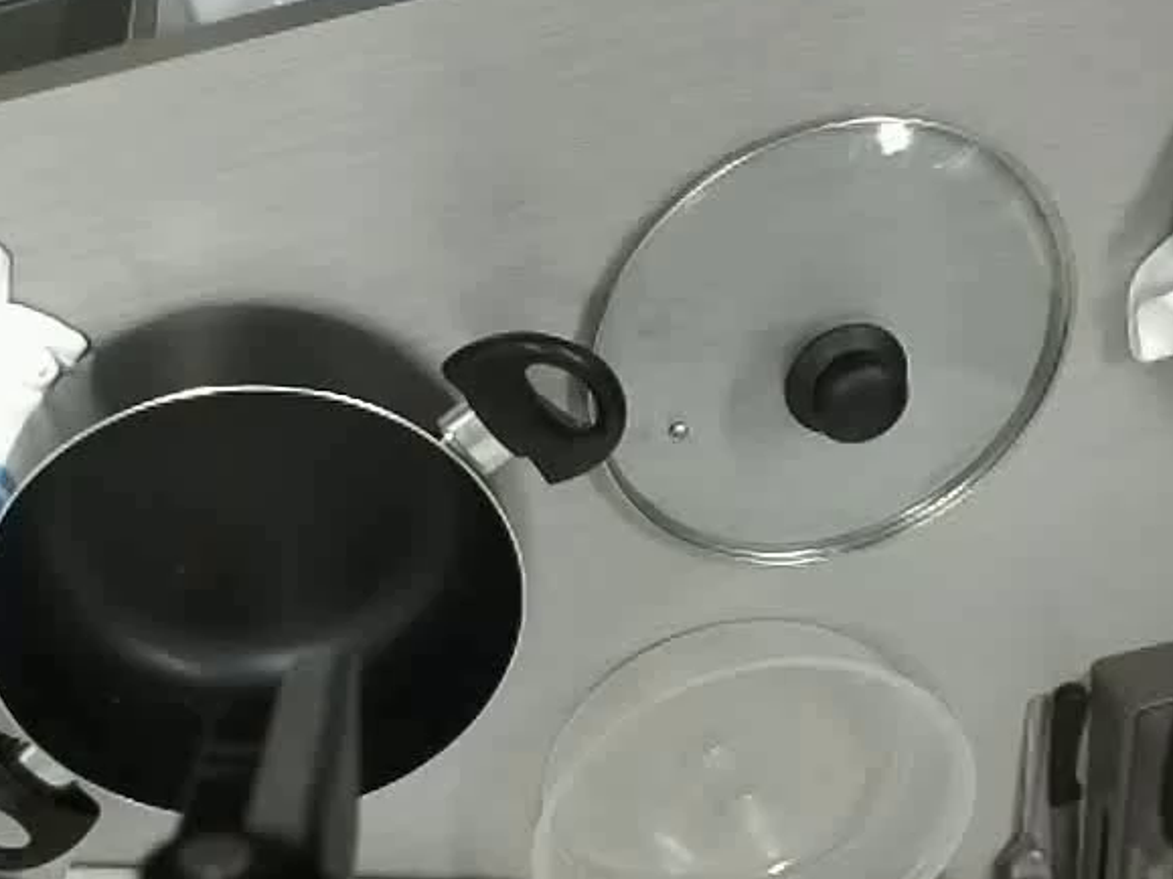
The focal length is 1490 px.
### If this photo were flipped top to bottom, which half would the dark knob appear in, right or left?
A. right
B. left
A

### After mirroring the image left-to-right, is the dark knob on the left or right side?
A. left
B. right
A

